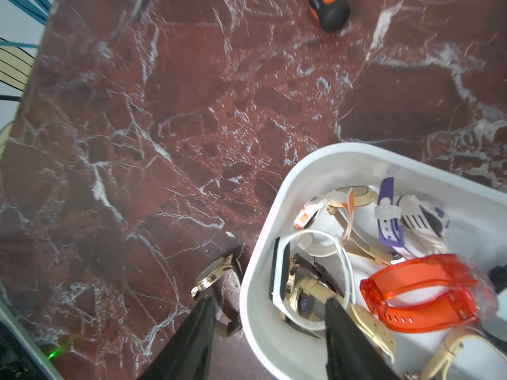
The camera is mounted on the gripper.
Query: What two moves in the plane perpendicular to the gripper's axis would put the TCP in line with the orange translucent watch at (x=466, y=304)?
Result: Right: 13.8 cm / down: 4.6 cm.
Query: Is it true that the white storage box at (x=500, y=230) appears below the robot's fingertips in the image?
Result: No.
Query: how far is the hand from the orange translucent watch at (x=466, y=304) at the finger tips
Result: About 15.0 cm.
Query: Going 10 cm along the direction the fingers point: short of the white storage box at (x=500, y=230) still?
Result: No.
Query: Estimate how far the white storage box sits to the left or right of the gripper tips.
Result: Right: 17.5 cm.
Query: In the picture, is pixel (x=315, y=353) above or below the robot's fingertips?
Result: Below.
